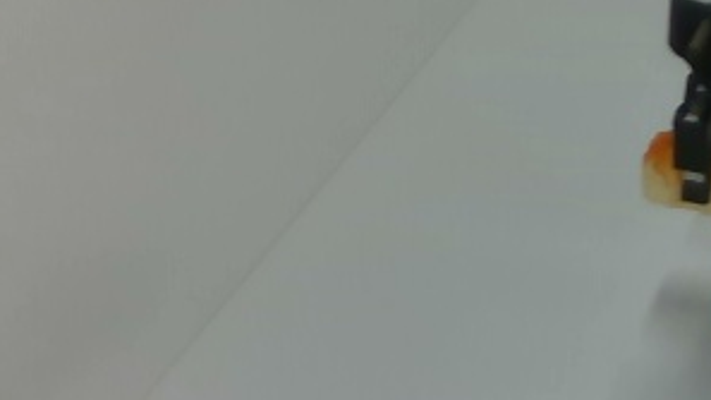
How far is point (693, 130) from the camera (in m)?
1.055
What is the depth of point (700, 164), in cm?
108.2
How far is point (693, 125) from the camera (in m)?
1.052
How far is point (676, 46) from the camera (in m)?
1.061
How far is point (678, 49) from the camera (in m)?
1.060
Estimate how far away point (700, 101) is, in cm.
106.0
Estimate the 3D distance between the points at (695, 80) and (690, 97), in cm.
1.3
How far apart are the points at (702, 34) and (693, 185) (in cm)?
13.1
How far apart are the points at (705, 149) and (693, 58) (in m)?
0.067
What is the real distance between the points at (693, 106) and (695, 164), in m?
0.050
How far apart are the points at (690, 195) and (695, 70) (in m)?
0.112
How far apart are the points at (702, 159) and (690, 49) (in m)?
0.082
